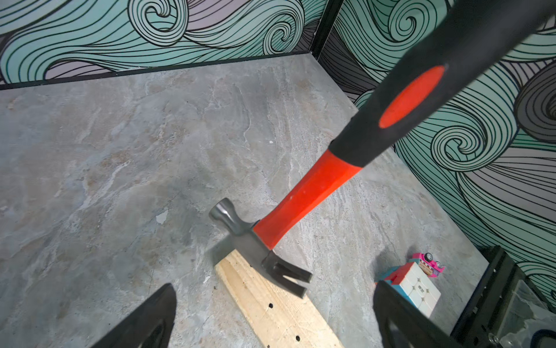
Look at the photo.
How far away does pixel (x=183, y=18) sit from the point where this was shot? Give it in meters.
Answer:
It's 0.42 meters away.
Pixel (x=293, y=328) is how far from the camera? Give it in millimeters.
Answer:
250 millimeters.
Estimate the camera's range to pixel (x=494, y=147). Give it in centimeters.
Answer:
The camera is 42 centimeters from pixel (x=494, y=147).
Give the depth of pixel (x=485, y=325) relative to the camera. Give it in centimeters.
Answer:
About 36 centimeters from the camera.
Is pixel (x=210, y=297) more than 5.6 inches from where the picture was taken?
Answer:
yes
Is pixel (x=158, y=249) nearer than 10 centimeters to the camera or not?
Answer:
no
